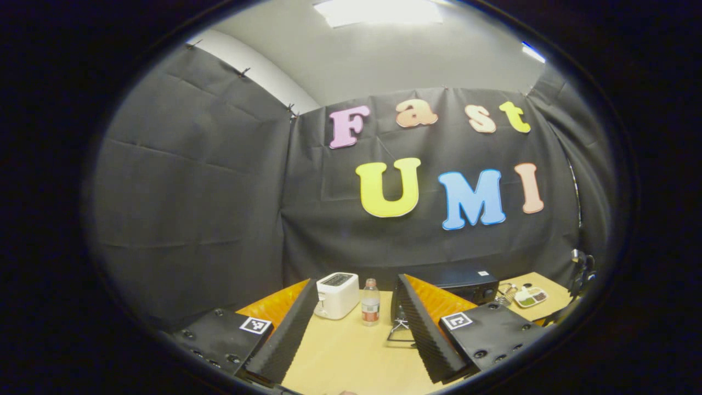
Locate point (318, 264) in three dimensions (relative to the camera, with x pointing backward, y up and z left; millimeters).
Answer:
(-960, -429, 192)

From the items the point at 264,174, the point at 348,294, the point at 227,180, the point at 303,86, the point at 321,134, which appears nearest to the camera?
the point at 348,294

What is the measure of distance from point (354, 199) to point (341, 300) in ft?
1.924

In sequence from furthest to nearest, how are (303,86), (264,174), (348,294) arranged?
(303,86) → (264,174) → (348,294)

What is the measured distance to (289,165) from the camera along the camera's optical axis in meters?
1.180

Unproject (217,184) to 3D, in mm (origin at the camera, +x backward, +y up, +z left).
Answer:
(-711, 93, 691)

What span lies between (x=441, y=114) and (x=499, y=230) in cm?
85.4

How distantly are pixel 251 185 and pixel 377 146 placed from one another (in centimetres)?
79.8

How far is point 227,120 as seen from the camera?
30.28 inches

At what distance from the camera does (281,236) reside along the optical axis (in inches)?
40.84

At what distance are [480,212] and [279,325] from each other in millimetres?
944

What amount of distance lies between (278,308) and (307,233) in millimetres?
955

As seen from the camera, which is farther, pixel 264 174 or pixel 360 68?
pixel 360 68

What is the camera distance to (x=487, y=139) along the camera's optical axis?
0.748 meters

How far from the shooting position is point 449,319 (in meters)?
0.061

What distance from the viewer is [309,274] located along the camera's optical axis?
97.5 centimetres

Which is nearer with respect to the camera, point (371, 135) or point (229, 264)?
point (229, 264)

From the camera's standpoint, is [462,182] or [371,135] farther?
[371,135]

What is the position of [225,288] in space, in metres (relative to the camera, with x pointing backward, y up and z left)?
(-0.597, -0.493, 0.622)

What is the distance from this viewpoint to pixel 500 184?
0.690 m

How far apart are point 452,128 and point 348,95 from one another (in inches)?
87.71

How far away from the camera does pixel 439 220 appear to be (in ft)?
2.577

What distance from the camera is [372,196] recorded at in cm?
91.7
